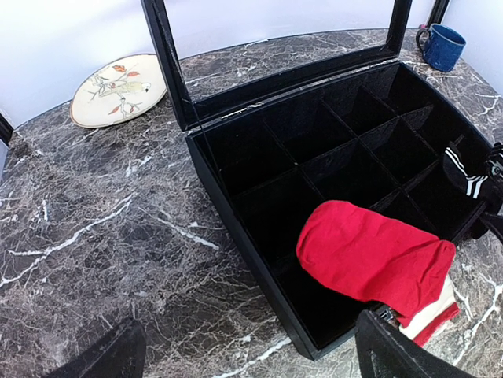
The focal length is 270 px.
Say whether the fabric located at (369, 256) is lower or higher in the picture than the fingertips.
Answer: The fabric located at (369, 256) is higher in the picture.
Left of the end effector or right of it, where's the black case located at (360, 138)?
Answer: To bring the tool in line with the black case located at (360, 138), nudge it right.
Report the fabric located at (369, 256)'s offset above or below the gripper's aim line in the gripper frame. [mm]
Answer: For the arm to point straight at the fabric located at (369, 256), its up/down shift in gripper coordinates is 54 millimetres down.
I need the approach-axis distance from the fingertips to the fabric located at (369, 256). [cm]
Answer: Projected onto the approach axis, the distance from the fingertips to the fabric located at (369, 256) comes to 11.2 centimetres.
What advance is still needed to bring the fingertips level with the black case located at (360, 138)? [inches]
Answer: Moving straight along its axis, the tool tip reaches the level of the black case located at (360, 138) after 8.9 inches.
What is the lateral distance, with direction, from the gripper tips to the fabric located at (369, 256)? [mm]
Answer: The side-to-side move that centers the gripper on the fabric located at (369, 256) is 107 millimetres right.
